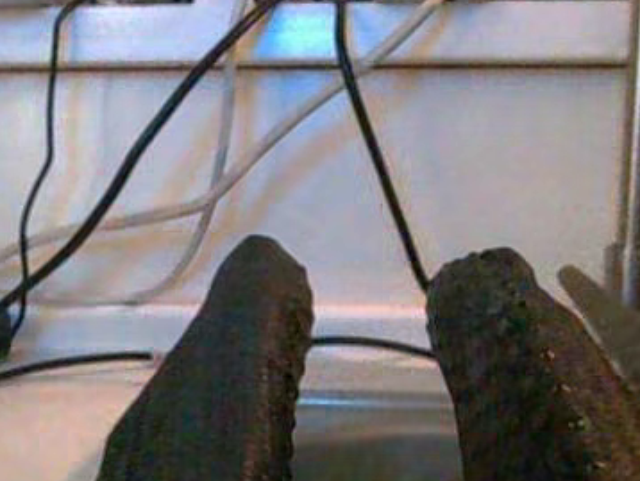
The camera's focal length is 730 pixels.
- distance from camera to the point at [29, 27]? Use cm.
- About 47 cm
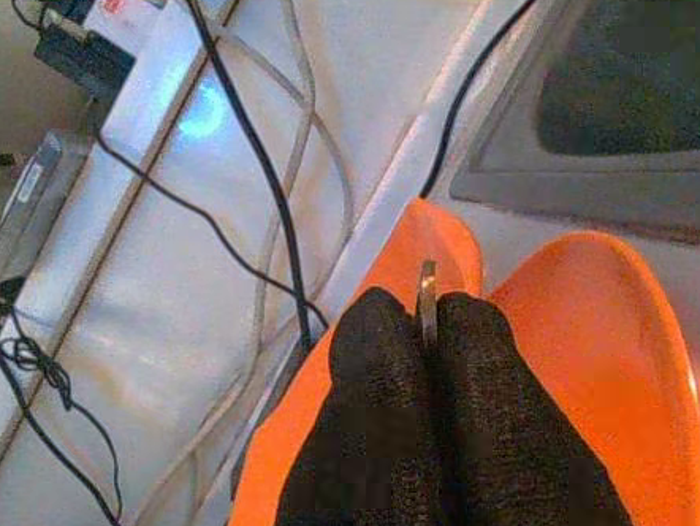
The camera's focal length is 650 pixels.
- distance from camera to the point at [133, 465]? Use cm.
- About 54 cm
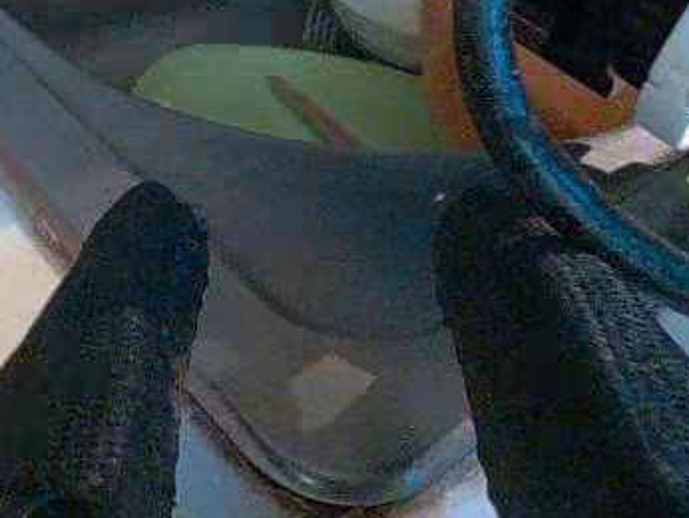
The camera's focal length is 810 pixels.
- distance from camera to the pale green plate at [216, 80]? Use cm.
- About 49 cm
